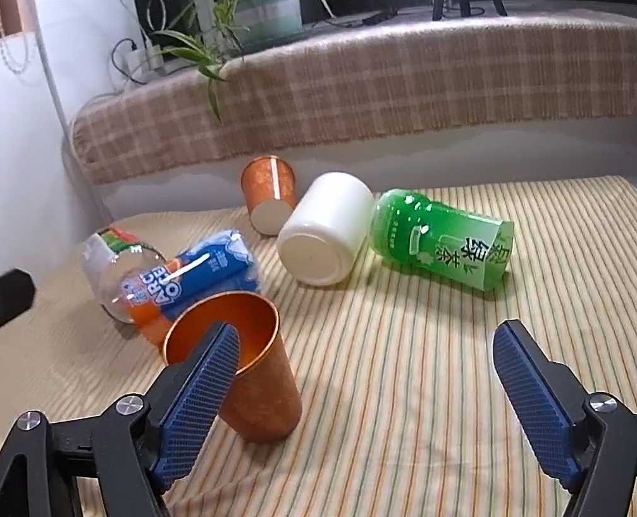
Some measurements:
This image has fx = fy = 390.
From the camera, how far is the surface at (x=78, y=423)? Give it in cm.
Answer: The depth is 7.3 centimeters.
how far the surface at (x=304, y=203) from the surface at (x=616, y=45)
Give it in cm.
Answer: I'd say 42.4 centimeters.
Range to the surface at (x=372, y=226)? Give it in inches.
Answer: About 13.1 inches.
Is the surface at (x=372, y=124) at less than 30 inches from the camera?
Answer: yes
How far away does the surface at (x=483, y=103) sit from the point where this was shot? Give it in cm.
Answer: 41.8 centimeters from the camera.
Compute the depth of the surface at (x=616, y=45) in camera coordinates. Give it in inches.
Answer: 12.4 inches or so.
